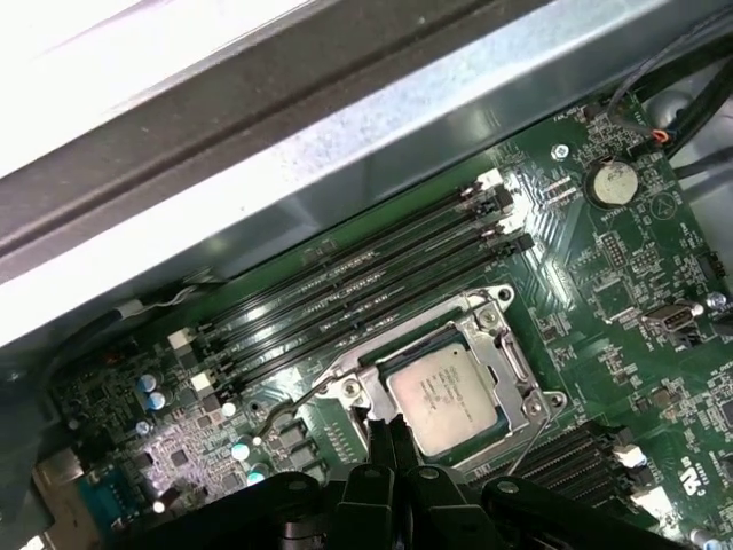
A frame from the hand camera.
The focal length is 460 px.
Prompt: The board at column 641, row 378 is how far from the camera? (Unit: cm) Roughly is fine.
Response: Approximately 21 cm.

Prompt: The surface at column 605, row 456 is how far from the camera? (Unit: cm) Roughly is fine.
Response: Approximately 20 cm.

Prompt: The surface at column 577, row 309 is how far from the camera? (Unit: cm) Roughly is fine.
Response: Approximately 21 cm.

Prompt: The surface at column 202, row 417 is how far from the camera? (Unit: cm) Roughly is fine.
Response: Approximately 21 cm.

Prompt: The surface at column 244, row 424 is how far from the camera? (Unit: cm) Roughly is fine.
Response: Approximately 21 cm.

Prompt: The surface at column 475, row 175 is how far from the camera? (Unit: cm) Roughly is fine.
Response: Approximately 20 cm.

